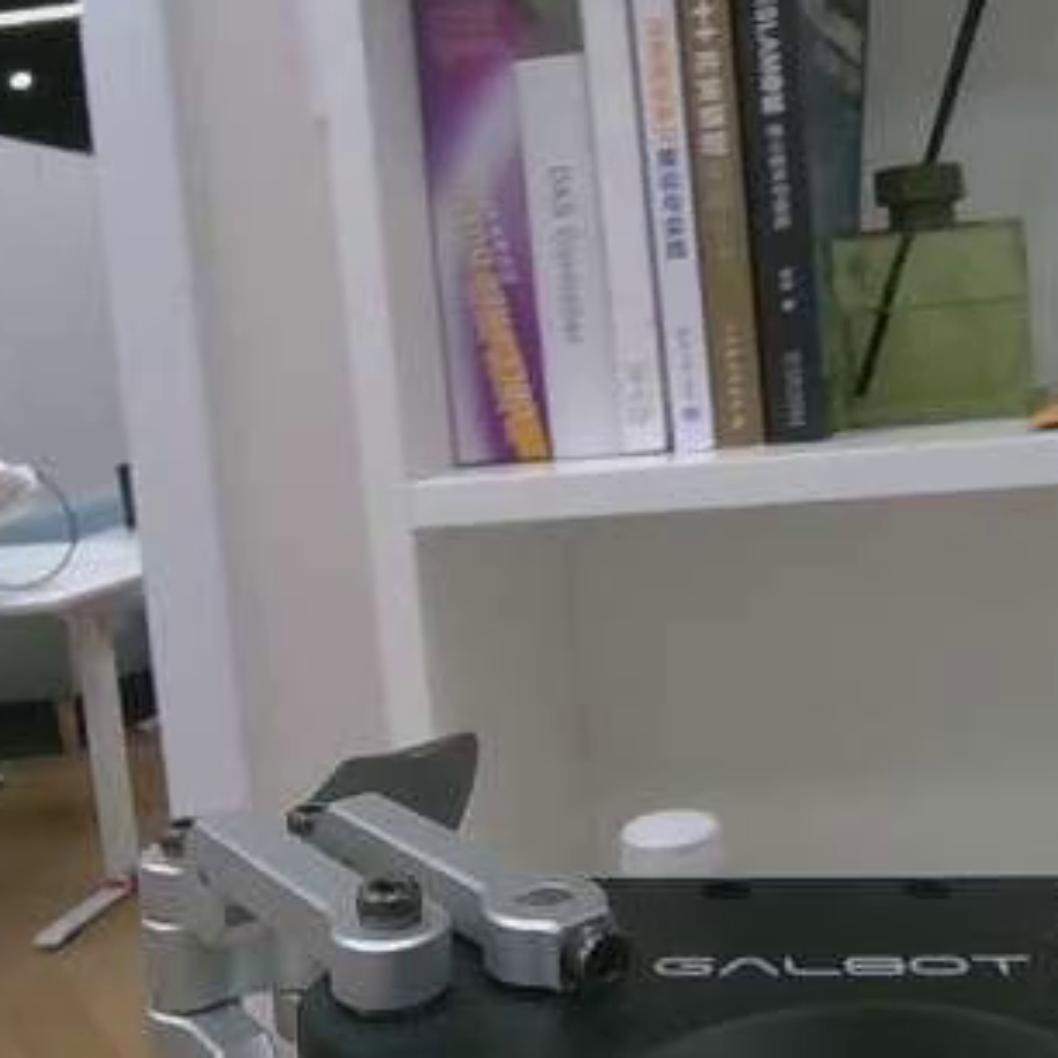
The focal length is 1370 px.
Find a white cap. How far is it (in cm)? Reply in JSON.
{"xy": [672, 834], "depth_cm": 52.8}
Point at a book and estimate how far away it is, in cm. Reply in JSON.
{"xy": [800, 122], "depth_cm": 55.6}
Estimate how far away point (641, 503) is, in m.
0.52
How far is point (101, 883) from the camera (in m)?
3.14
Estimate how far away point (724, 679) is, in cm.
77.1
